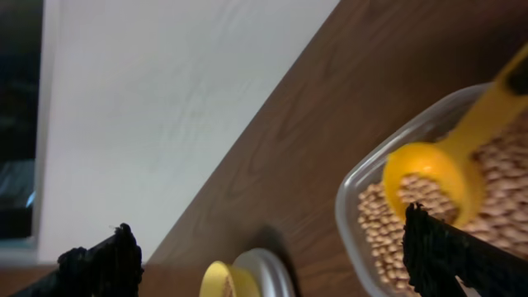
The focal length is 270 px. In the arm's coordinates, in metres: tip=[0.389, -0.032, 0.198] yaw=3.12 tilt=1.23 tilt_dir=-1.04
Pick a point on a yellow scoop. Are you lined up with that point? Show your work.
Yellow scoop: at (439, 161)
Spot straight below the gripper: (493, 272)
Error right in the picture ≈ 0.013 m, after correcting for the viewing angle (in raw pixels, the point is left of the landing spot)
Error up in the picture ≈ 0.069 m
Picture right, in the arm's axes = (cos(yaw), sin(yaw)) = (cos(3.12), sin(3.12)) = (-1.000, 0.022)
Picture up, in the arm's axes = (-sin(yaw), cos(yaw)) = (-0.022, -1.000)
Move = error right × picture right + error up × picture up = 0.013 × (-1.000, 0.022) + 0.069 × (-0.022, -1.000) = (-0.015, -0.069) m
Goal = tip + move = (0.389, -0.032) + (-0.015, -0.069) = (0.374, -0.101) m
Length of the move = √((-0.015)² + (-0.069)²) = 0.071 m
Lined up (within 0.02 m)? 0.071 ≥ 0.02, so no
